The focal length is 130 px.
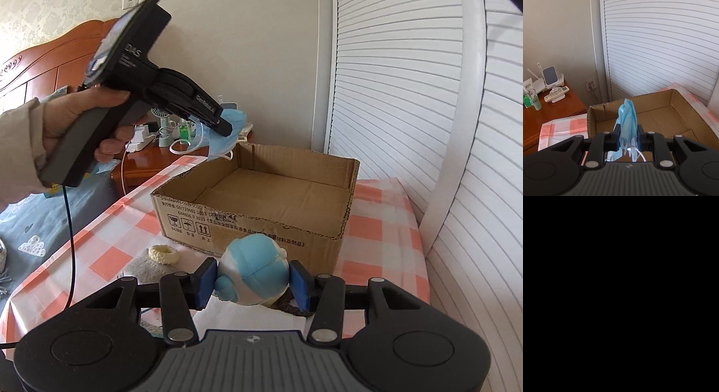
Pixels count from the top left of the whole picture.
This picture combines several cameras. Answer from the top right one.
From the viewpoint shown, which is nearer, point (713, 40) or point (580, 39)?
point (713, 40)

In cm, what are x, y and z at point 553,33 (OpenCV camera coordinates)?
(-42.1, -39.2, 63.1)

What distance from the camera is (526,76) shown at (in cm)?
62.9

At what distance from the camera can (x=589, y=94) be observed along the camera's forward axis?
103.3 cm

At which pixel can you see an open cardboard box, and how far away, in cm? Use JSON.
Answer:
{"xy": [664, 119], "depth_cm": 34.6}

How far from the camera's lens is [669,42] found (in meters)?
0.455

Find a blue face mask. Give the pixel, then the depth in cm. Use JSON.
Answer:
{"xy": [628, 119], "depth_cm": 13.6}

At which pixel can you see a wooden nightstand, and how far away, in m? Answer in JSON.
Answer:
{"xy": [537, 119], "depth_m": 0.468}

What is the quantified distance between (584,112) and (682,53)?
461 mm

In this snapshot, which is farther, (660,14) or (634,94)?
(634,94)

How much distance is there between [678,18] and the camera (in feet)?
1.210

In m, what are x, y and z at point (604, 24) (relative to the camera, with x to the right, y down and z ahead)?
(-0.113, -0.484, 0.739)

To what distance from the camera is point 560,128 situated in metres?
0.354

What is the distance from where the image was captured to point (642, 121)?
34.8cm

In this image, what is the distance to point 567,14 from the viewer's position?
61.8cm

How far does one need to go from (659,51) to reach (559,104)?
0.515 m

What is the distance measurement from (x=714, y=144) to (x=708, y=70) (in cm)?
28.4

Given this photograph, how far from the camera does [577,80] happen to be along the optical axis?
91.0 centimetres

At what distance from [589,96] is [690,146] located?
1.015m
